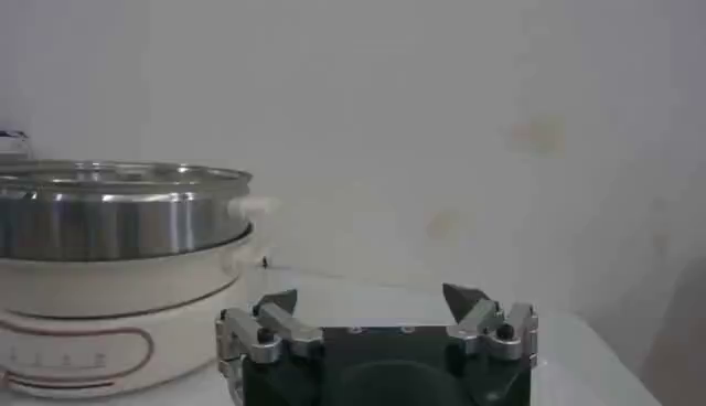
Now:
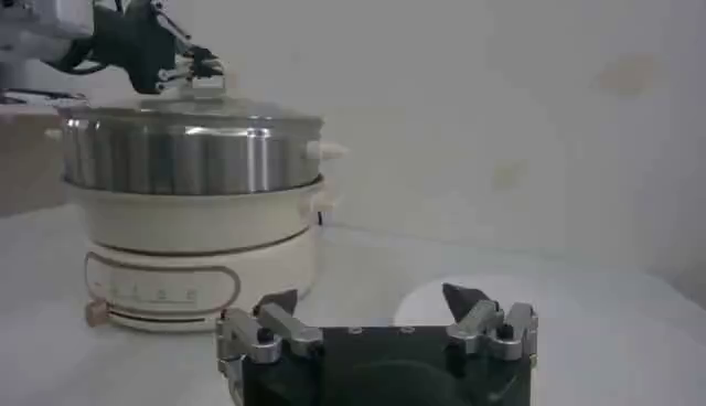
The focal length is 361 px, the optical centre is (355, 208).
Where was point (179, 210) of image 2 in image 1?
[91, 275]
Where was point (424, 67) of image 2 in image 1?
[362, 123]
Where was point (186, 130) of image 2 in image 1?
[103, 198]
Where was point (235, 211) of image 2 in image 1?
[151, 274]
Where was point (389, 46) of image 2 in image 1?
[331, 102]
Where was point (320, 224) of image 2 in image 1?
[265, 266]
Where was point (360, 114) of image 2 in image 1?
[303, 163]
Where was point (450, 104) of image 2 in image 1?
[387, 157]
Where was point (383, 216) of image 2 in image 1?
[325, 262]
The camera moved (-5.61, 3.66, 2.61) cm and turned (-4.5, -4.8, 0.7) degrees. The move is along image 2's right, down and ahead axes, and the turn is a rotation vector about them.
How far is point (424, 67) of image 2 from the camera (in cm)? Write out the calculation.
In image 1: (362, 123)
Lens distortion: small
Corrected for the turn = (362, 123) rotated by (4.5, 4.8, -0.7) degrees = (392, 92)
Disparity in x = 392 − 424 = -32 px
Pixels from centre = 392 − 355 = 37 px
Depth = (focal length × move right − pixels from centre × move ahead) ÷ disparity = (361 × (-5.61) − 37 × 2.61) ÷ (-32) = (-2025.21 − 96.57) ÷ (-32) = -2121.78 ÷ (-32) = 66.3 cm
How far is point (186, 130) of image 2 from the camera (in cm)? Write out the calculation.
In image 1: (103, 198)
Lens distortion: small
Corrected for the turn = (103, 198) rotated by (4.5, 4.8, -0.7) degrees = (144, 174)
Disparity in y = 174 − 130 = 44 px
Pixels from centre = 174 − 208 = -34 px
Depth = (focal length × move down − pixels from centre × move ahead) ÷ disparity = (361 × 3.66 − (-34) × 2.61) ÷ 44 = (1321.26 − (-88.74)) ÷ 44 = 1410 ÷ 44 = 32.0 cm
